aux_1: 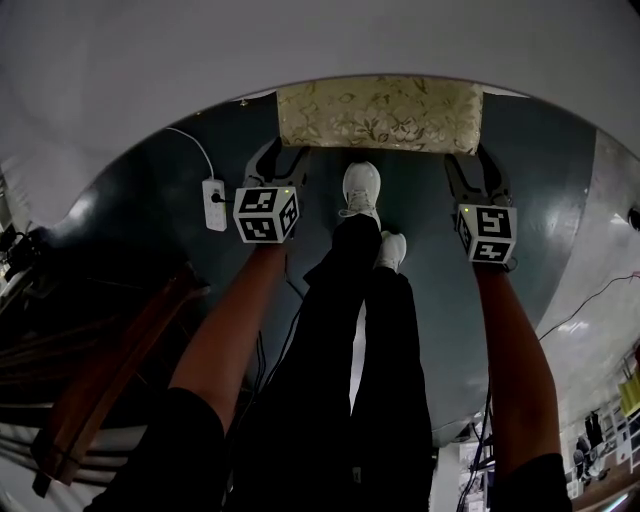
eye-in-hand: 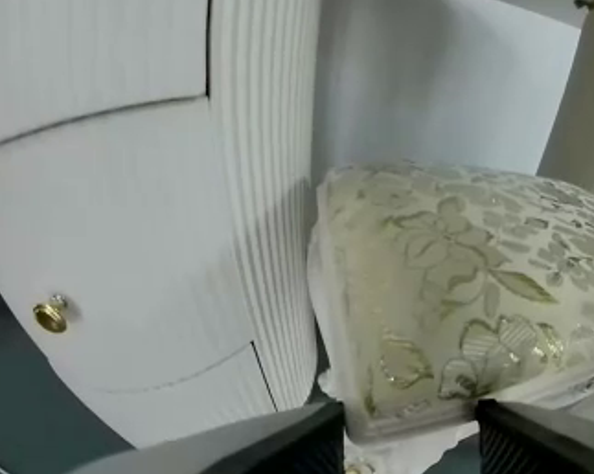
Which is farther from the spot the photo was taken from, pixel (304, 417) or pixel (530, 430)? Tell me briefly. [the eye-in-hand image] My answer is pixel (304, 417).
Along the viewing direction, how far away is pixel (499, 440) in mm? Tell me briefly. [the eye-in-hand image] It's roughly 54 millimetres from the lens.
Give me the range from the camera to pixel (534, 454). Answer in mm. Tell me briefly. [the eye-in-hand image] 39 millimetres.
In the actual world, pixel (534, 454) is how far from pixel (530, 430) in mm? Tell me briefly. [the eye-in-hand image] Roughly 7 millimetres in a straight line.
